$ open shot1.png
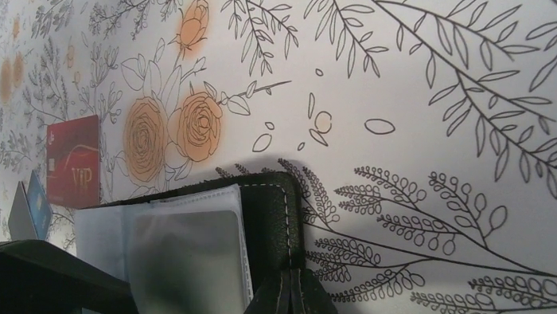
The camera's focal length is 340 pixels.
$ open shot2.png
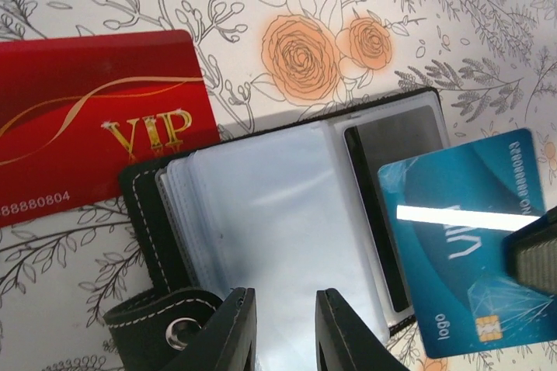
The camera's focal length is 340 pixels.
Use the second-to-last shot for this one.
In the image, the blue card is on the left.
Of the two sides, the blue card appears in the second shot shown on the right.
